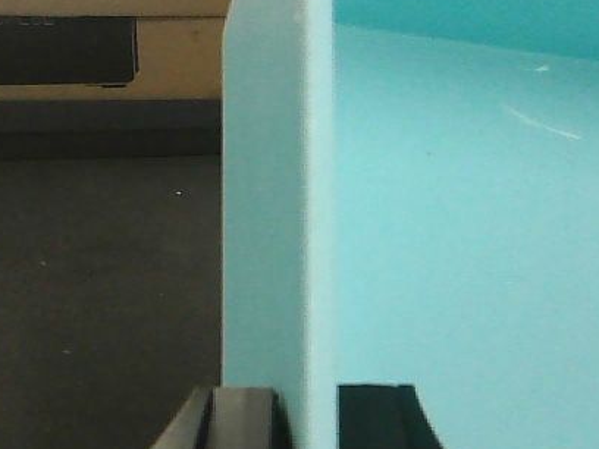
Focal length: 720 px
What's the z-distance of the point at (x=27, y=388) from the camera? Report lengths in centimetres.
60.0 cm.
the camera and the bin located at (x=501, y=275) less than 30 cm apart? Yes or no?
Yes.
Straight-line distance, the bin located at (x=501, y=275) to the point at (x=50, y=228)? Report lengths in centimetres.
63.5 cm.
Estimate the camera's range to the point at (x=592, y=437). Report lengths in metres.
0.214 m.
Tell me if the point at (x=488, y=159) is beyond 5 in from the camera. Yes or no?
Yes.
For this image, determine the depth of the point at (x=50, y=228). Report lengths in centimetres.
76.8 cm.
